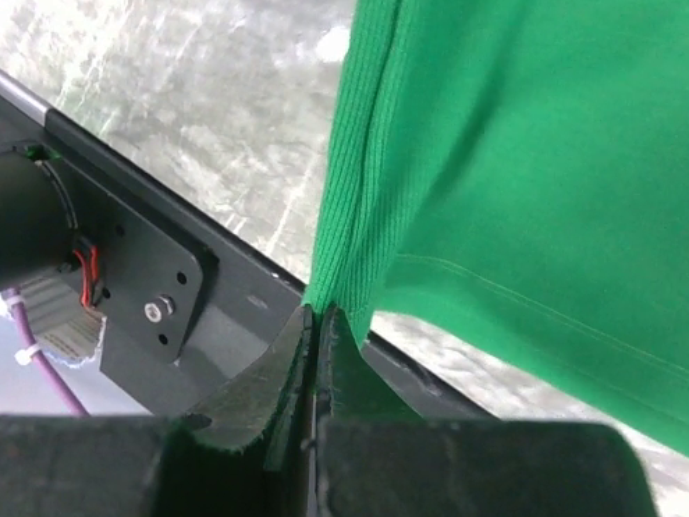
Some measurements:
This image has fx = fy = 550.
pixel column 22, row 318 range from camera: 0.334 metres.
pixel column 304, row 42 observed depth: 0.193 metres.
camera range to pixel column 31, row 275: 0.252 metres.
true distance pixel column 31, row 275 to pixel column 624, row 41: 0.254 metres.
